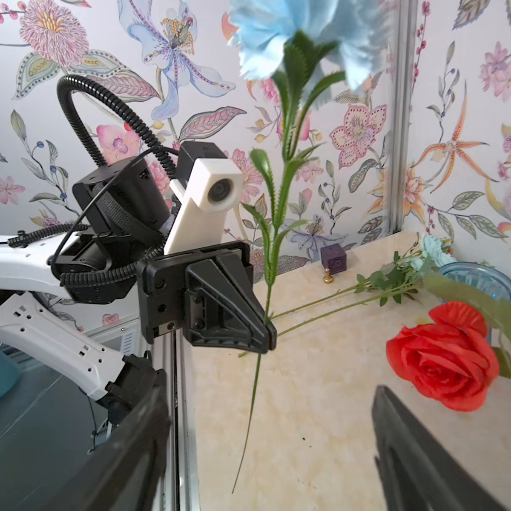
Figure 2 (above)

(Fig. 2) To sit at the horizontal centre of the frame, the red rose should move left.
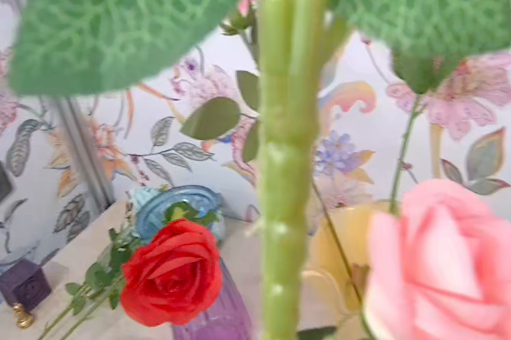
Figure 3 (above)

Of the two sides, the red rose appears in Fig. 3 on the left.
